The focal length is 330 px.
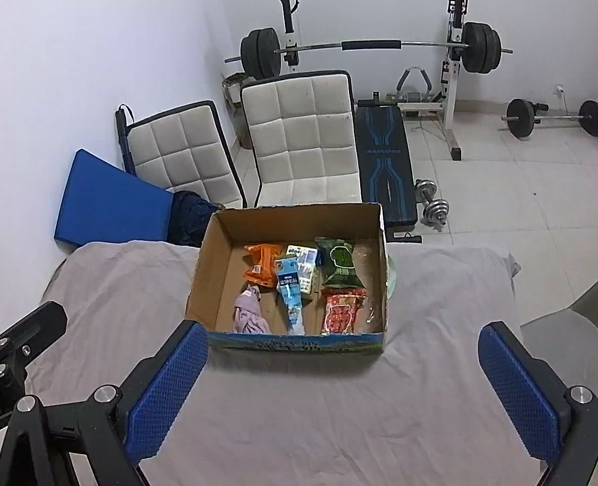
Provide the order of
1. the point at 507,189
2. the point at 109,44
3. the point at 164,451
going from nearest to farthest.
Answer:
1. the point at 164,451
2. the point at 109,44
3. the point at 507,189

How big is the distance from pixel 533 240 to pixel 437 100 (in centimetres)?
117.4

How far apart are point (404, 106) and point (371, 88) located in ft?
0.851

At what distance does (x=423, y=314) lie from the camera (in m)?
0.547

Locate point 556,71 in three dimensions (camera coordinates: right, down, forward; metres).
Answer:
(1.824, -1.246, 1.570)

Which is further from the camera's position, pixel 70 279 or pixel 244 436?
pixel 70 279

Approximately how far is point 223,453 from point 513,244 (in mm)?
1524

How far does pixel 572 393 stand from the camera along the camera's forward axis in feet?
0.189

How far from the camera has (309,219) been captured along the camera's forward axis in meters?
0.648

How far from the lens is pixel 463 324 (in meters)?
0.519

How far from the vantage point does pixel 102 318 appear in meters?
0.665

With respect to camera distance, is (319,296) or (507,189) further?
(507,189)

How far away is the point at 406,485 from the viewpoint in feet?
1.249

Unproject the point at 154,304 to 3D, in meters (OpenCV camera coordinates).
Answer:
(-0.323, 0.136, 0.670)

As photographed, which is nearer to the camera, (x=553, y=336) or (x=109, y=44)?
(x=553, y=336)

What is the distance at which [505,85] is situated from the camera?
1799mm

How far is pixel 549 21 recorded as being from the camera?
4.286 feet

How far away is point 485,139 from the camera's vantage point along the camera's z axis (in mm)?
1851

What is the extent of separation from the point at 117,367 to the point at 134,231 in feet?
1.816

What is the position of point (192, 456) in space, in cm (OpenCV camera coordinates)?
(-19.8, 37.0, 46.3)

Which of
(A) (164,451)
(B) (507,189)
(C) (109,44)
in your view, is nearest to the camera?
(A) (164,451)

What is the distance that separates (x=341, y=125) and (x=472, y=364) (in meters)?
0.904

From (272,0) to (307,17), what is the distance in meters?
0.253
